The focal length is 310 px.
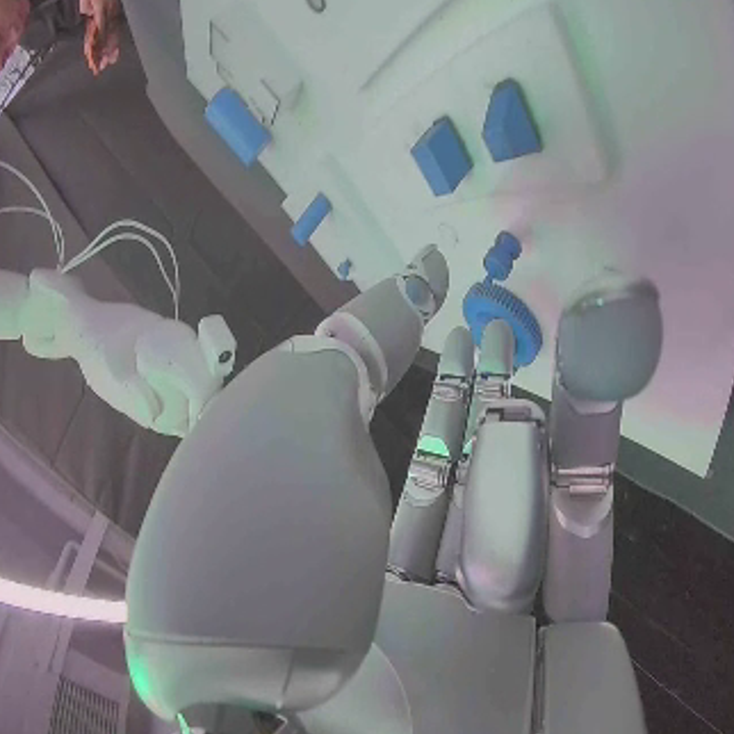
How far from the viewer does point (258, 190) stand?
1.763 ft

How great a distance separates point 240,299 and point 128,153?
2.362 feet

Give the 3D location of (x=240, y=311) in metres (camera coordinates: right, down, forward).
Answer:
(-0.535, -0.196, 1.256)

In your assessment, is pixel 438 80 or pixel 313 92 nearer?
pixel 438 80

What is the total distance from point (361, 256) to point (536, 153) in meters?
0.213

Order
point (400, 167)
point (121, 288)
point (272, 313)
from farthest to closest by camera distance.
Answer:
point (272, 313) > point (121, 288) > point (400, 167)

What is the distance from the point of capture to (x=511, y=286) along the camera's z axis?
0.568 feet

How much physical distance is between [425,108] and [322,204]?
148mm

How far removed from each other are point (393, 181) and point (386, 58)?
0.244 feet

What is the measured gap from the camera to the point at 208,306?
1.183 m

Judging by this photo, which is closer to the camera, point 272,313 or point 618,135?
point 618,135

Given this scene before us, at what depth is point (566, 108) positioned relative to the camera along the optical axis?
7.7 cm

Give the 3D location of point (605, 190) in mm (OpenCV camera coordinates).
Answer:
(87, -55, 89)

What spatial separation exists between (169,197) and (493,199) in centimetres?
137.4

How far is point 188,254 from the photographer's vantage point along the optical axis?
113.1 centimetres

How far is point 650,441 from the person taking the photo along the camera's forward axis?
0.150 metres

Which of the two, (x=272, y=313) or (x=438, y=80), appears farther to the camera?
(x=272, y=313)

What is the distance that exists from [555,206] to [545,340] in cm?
8.7

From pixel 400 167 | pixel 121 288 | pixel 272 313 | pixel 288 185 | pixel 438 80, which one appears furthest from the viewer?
pixel 272 313

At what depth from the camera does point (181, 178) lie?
109.1 centimetres

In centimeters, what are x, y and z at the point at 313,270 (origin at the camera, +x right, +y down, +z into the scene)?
(-11.1, -16.2, 63.2)

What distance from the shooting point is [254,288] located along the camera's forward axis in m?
1.275

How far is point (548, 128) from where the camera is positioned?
0.086m
